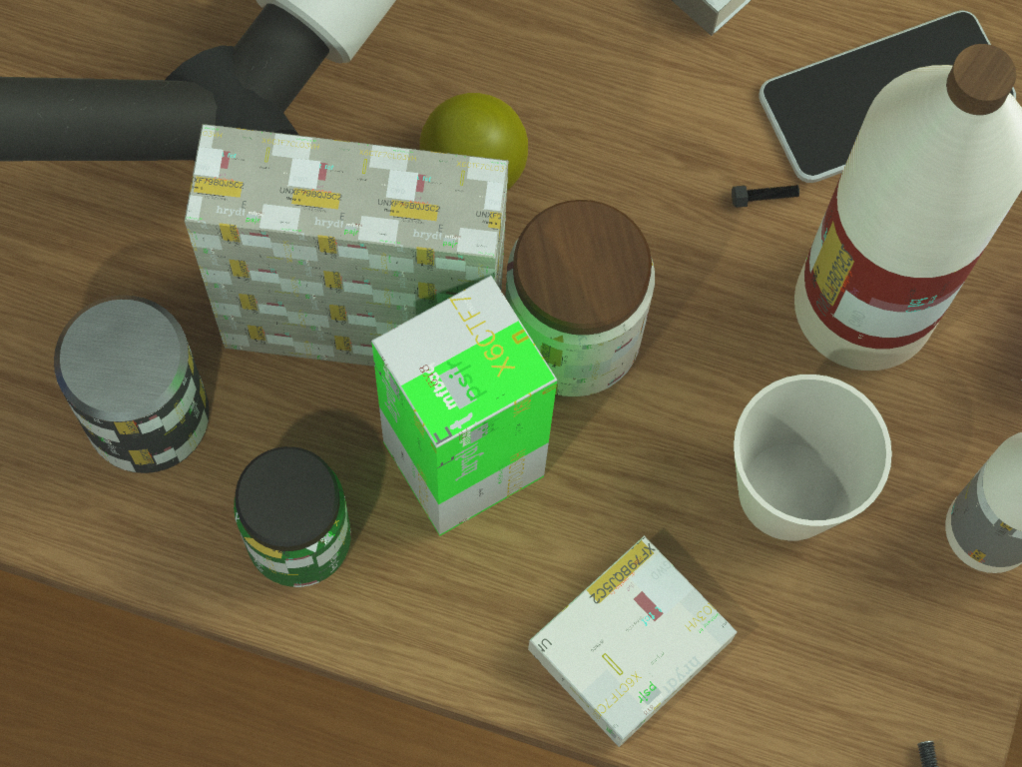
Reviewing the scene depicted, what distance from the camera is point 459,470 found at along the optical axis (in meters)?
1.135

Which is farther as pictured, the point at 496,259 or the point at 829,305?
the point at 829,305

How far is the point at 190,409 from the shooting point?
1.199 meters

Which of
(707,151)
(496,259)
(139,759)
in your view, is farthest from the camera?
(139,759)

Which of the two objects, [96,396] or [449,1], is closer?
[96,396]

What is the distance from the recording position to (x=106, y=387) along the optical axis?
115.1 centimetres

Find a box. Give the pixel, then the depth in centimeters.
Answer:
(464, 403), 107.6 centimeters

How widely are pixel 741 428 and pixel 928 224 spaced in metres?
0.174

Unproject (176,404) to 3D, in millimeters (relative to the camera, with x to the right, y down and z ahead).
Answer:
(-186, 12, 1169)

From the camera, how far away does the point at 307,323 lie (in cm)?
121.5

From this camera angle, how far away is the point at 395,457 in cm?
124.3

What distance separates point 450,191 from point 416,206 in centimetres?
2.0

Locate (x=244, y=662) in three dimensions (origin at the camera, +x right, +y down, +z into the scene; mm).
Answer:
(-261, 272, 2053)

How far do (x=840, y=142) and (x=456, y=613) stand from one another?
384 millimetres

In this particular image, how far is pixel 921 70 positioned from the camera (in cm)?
107.3

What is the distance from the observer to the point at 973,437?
126.9 cm

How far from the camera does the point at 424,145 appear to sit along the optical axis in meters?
1.271

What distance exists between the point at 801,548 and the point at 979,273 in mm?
212
